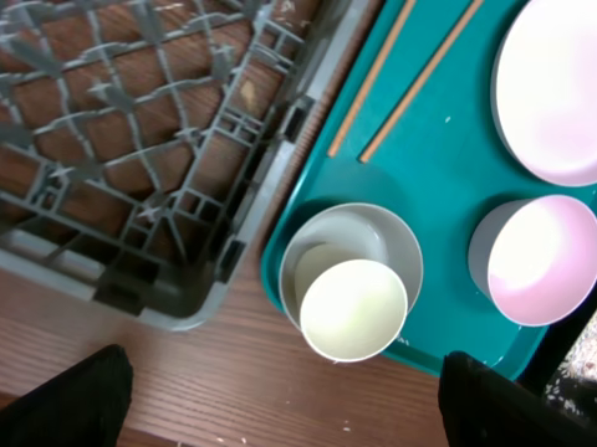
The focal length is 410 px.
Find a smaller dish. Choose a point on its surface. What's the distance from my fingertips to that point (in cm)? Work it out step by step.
Where the fingertips would meet: pixel (283, 367), depth: about 9.5 cm
Smaller dish: pixel (542, 258), depth: about 39.3 cm
Forward = object depth - fingertip depth = 39.3 - 9.5 = 29.8 cm
Right of the fingertips: about 25.1 cm
Down from the fingertips: about 0.0 cm
Distance = sqrt(forward^2 + right^2 + down^2) = sqrt(29.8^2 + 25.1^2 + 0.0^2) = 39.0 cm
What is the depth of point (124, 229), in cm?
31.2
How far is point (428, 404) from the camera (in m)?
0.417
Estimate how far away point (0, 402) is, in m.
0.334
